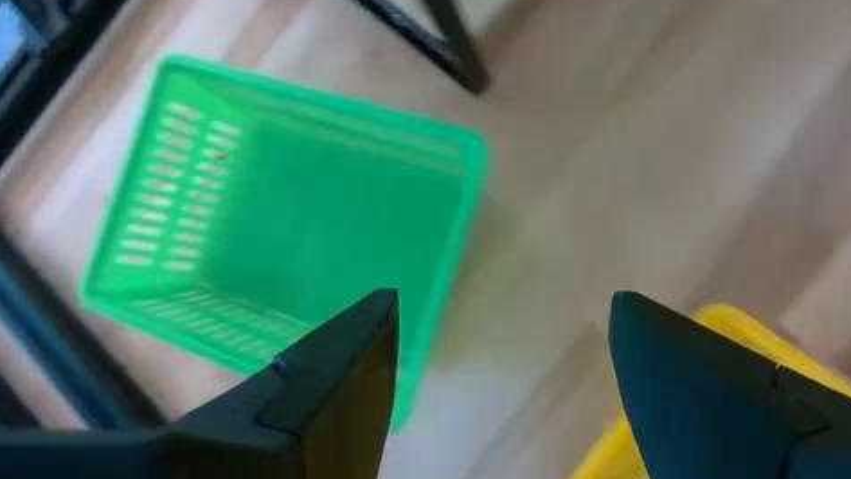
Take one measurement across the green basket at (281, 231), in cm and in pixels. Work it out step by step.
Physical span ≈ 11.4 cm
Edge pixels: (238, 372), (330, 95)
Apparent span = √((330 − 238)² + (372 − 95)²) = 292 px
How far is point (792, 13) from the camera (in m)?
0.25
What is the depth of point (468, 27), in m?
0.21
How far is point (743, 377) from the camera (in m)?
0.07
